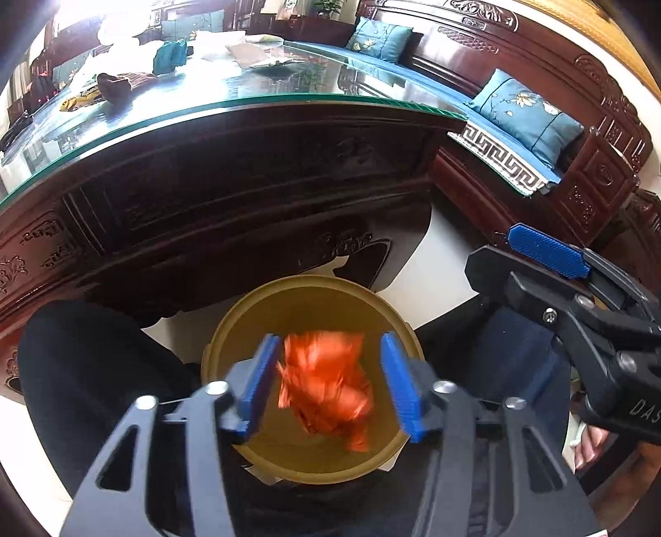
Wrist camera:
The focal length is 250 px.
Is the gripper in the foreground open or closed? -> Open
I'd like the distance from the camera to the point at (254, 169). Give it in cm. -> 22.7 centimeters
Range to the round mustard plastic bin at pixel (248, 314) (cm)? -> 33.3 centimeters
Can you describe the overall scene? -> A gripper with blue-tipped jaws is held over a round bin on the floor, with a crumpled orange-red item between the jaws and the bin. Someone in dark trousers is sitting with the bin between their legs. Behind it are a dark carved wooden table with a glass top and a matching sofa with blue cushions.
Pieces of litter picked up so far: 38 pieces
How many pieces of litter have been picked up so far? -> 38 pieces
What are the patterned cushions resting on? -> They are on the carved wooden sofa with the blue seat covering.
Distance from the point at (252, 153) to the point at (316, 301) (cm)? -> 25.2 centimeters
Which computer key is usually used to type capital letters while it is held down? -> The Shift key
